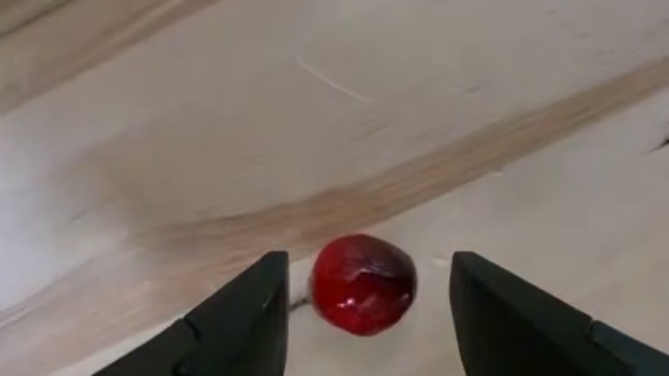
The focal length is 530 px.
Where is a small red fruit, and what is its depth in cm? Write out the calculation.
Pixel: (363, 281)
Edges: (315, 261), (409, 308)
Span in the image = sqrt((409 - 315)**2 + (308 - 261)**2) = 105 px
Actual span ~ 2.3 cm
Depth = focal length * actual span / span in the image = 530 * 2.3 / 105 = 11.6 cm
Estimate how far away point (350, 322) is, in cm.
11.3
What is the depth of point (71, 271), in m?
0.123
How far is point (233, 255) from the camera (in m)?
0.125
